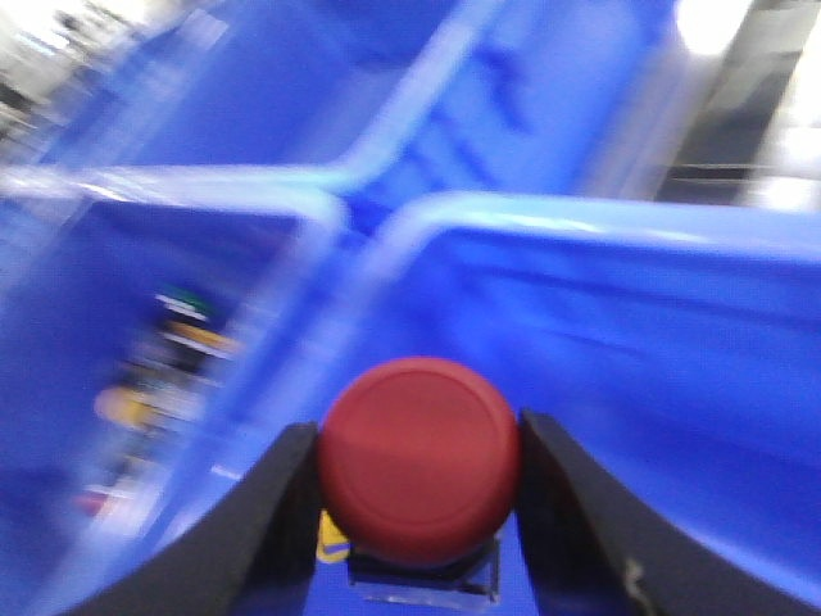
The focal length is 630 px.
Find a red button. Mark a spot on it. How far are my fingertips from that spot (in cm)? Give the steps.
Where the fingertips would meet: pixel (422, 466), depth ≈ 11.7 cm
Red button: pixel (420, 436), depth ≈ 10.6 cm
Forward = object depth - fingertip depth = 10.6 - 11.7 = -1.1 cm
Right of the fingertips ≈ -0.1 cm
Down from the fingertips ≈ -0.8 cm
Total distance = sqrt(forward^2 + right^2 + down^2) = sqrt((-1.1)^2 + (-0.1)^2 + (-0.8)^2) = 1.4 cm
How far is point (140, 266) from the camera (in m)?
0.636
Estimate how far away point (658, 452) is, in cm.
30.5
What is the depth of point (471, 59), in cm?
33.3
